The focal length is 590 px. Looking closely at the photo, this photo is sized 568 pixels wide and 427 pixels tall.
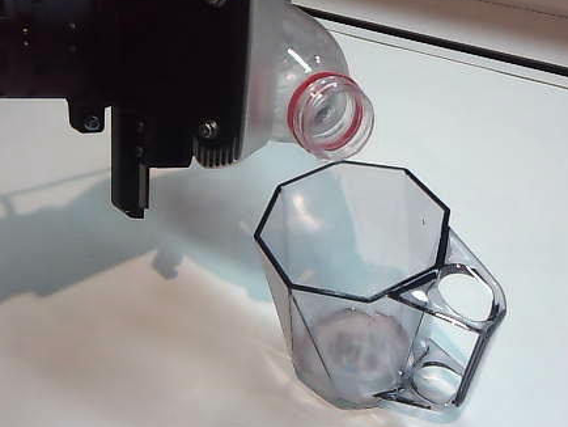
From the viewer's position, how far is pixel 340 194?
27.5 cm

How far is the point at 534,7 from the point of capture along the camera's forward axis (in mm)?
558

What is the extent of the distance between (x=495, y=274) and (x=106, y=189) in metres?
0.273

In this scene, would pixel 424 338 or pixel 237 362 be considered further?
pixel 237 362

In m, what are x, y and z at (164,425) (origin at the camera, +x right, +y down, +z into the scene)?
(-0.060, 0.107, 0.301)

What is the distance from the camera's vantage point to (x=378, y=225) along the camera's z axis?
0.929 feet

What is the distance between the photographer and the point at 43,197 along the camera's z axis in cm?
43.7

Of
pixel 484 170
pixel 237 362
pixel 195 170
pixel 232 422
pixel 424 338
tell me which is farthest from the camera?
pixel 195 170

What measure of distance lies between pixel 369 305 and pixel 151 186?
0.253m

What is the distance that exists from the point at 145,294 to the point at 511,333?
8.35 inches

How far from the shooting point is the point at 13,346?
0.346m

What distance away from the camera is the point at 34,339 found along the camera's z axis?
0.348 meters

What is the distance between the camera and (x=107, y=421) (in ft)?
1.006

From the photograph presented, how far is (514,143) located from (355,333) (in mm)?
252

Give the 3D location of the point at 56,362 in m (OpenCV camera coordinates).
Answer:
(-0.126, 0.083, 0.336)

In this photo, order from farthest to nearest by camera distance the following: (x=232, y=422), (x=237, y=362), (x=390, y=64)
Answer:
(x=390, y=64) > (x=237, y=362) > (x=232, y=422)

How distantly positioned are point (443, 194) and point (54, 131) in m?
0.312

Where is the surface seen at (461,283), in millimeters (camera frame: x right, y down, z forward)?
(104, 41, 344)

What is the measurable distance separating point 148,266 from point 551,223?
25.5cm

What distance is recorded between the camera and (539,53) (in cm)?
50.4

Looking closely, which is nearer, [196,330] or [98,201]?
[196,330]

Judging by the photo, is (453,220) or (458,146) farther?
(458,146)

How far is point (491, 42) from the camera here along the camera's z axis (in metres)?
0.523
